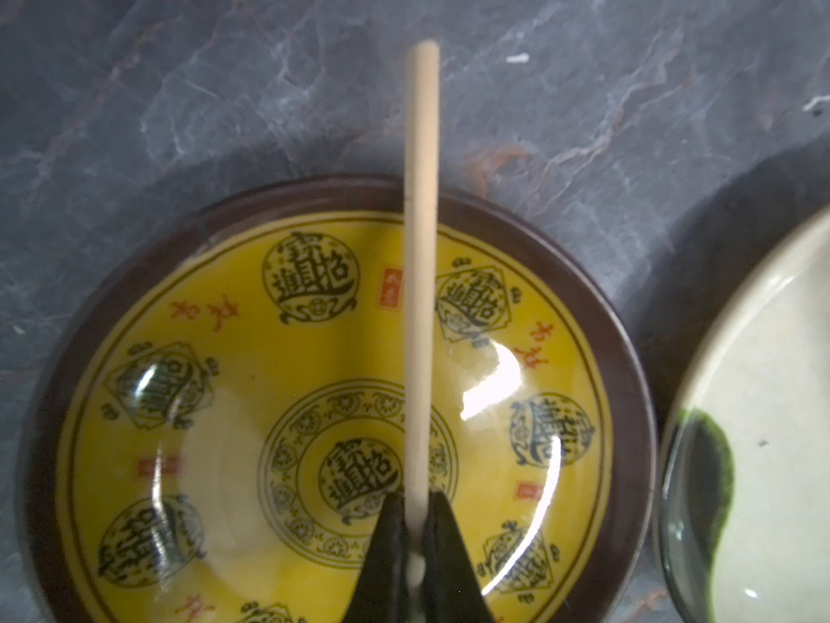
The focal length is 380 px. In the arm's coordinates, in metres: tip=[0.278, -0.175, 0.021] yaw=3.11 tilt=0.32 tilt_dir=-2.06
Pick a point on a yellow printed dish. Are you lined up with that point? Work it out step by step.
Yellow printed dish: at (213, 441)
Spot straight below the gripper: (408, 479)
Gap right in the picture: about -0.050 m
Gap up in the picture: about 0.015 m
Picture right, in the arm's axes = (cos(yaw), sin(yaw)) = (cos(3.11), sin(3.11)) = (-1.000, 0.032)
Picture up, in the arm's axes = (-sin(yaw), cos(yaw)) = (-0.032, -1.000)
Move = gap right * picture right + gap up * picture up = -0.050 * (-1.000, 0.032) + 0.015 * (-0.032, -1.000) = (0.050, -0.017) m
Target = tip + move = (0.278, -0.175) + (0.050, -0.017) = (0.328, -0.192) m
Distance to move = sqrt(0.050^2 + (-0.017)^2) = 0.053 m
Lined up (within 0.02 m)? 0.053 >= 0.02, so no
